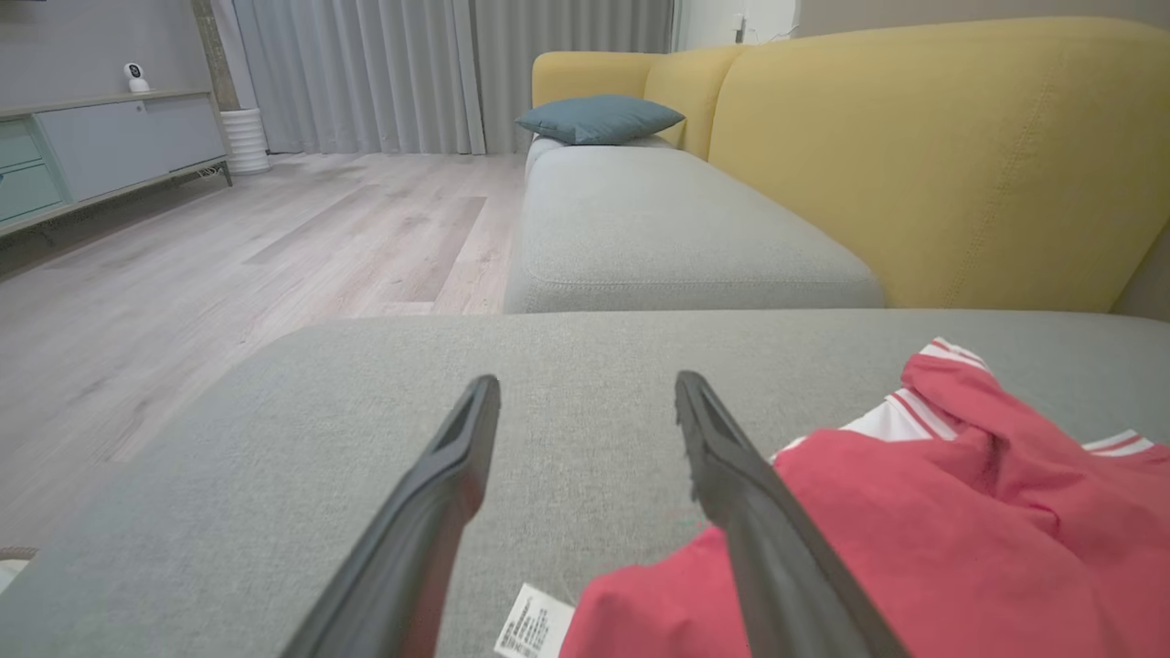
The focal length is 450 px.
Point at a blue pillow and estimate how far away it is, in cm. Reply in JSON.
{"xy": [599, 117], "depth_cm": 159.3}
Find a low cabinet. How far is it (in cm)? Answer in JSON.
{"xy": [111, 147], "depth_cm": 174.1}
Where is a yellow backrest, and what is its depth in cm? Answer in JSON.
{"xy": [914, 155], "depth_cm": 65.2}
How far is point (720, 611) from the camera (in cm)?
16.0
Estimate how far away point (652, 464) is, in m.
0.267
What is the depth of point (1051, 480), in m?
0.204
